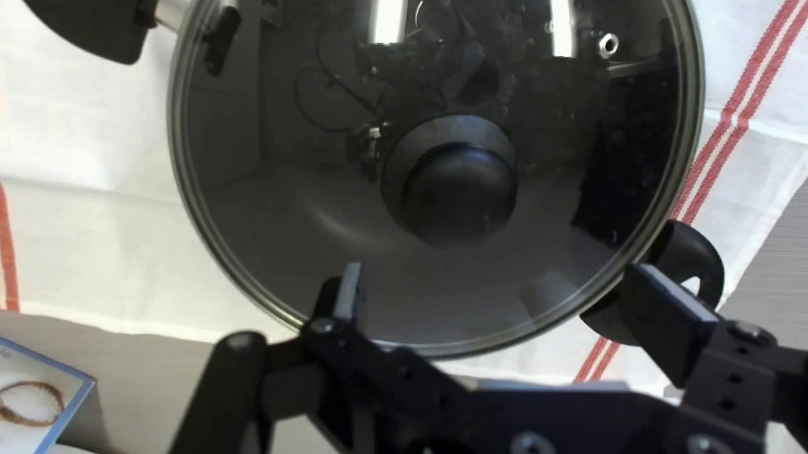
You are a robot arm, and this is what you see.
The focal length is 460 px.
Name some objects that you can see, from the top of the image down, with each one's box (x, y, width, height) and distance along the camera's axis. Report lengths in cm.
white red-striped towel: [0, 0, 808, 393], 34.9 cm
blue and white box: [0, 337, 95, 117], 37.9 cm

